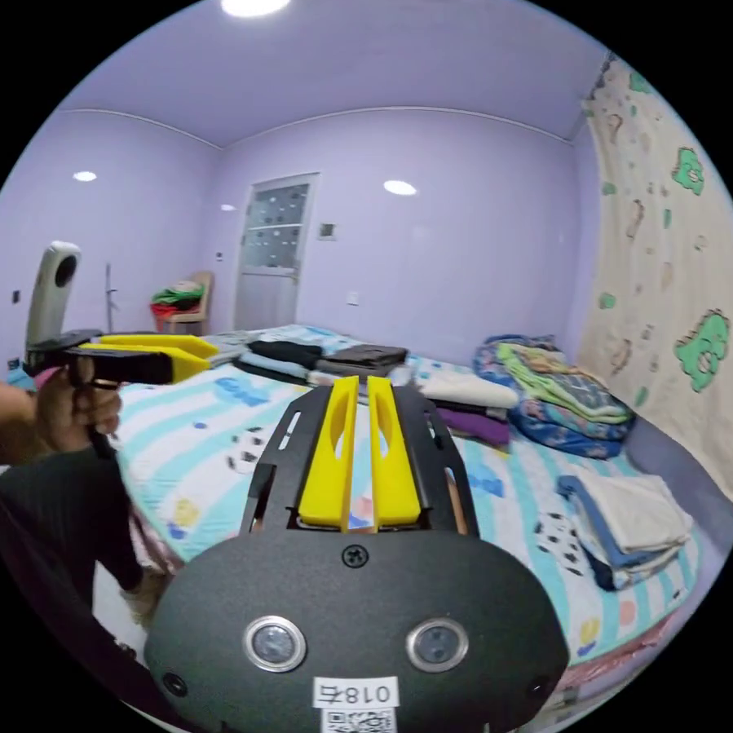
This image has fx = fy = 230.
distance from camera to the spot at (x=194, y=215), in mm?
1688 millimeters
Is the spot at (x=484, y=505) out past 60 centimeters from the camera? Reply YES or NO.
NO
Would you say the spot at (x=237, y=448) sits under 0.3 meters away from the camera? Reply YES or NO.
NO
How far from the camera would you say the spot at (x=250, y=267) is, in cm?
176.0 centimeters
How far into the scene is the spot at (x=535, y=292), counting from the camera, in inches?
46.6 inches
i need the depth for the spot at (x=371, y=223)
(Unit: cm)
140.0 centimeters
